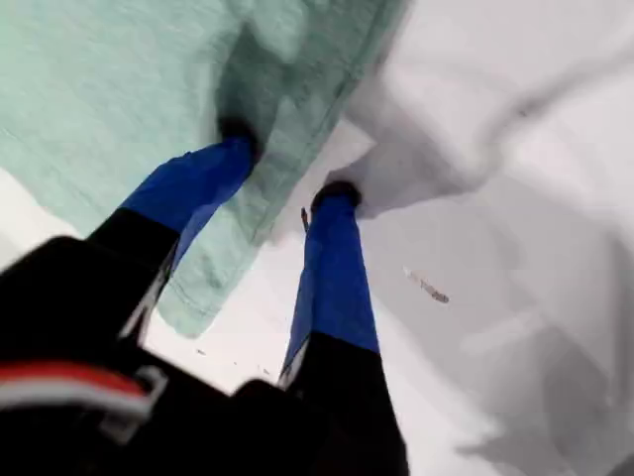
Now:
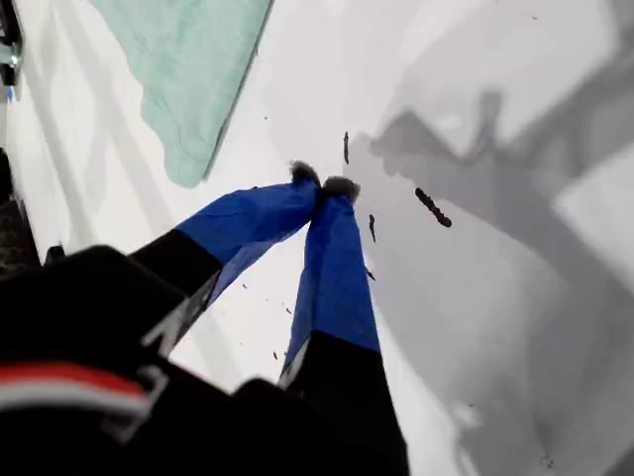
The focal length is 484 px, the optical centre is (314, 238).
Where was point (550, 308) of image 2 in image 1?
[582, 365]
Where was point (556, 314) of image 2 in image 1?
[588, 369]
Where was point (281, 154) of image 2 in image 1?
[268, 256]
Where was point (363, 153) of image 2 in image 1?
[372, 258]
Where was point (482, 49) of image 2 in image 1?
[502, 187]
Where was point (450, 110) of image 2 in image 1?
[470, 231]
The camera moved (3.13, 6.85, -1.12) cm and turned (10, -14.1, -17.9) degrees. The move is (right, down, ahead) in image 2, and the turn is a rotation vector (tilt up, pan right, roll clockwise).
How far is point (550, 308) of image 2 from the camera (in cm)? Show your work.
Match in image 1: (582, 365)
Lens distortion: small
Corrected for the turn = (582, 365) rotated by (-10, 14.1, 17.9) degrees = (713, 619)
Disparity in y = 619 − 308 = 311 px
Pixels from centre = 619 − 238 = 381 px
Depth = (focal length × move down − pixels from centre × move ahead) ÷ disparity = (484 × 6.85 − 381 × (-1.12)) ÷ 311 = (3315.4 − (-426.72)) ÷ 311 = 3742.12 ÷ 311 = 12.0 cm
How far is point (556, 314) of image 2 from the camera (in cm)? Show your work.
Match in image 1: (588, 369)
Lens distortion: small
Corrected for the turn = (588, 369) rotated by (-10, 14.1, 17.9) degrees = (720, 628)
Disparity in y = 628 − 314 = 314 px
Pixels from centre = 628 − 238 = 390 px
Depth = (focal length × move down − pixels from centre × move ahead) ÷ disparity = (484 × 6.85 − 390 × (-1.12)) ÷ 314 = (3315.4 − (-436.8)) ÷ 314 = 3752.2 ÷ 314 = 11.9 cm
